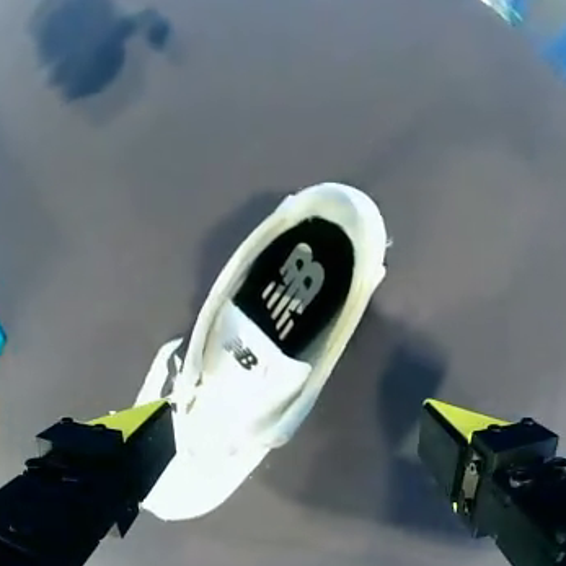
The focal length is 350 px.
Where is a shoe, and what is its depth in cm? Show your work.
Pixel: (269, 348)
Endpoints: (200, 311), (316, 398)
Size in pixels = √((316 - 200)² + (398 - 311)²) = 145 px
True size ≈ 7.5 cm
Distance from the camera = focal length · true size / size in pixels = 350 · 7.5 / 145 = 18.1 cm
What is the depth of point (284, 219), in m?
0.175
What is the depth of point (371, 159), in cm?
26.2
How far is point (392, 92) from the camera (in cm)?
26.1
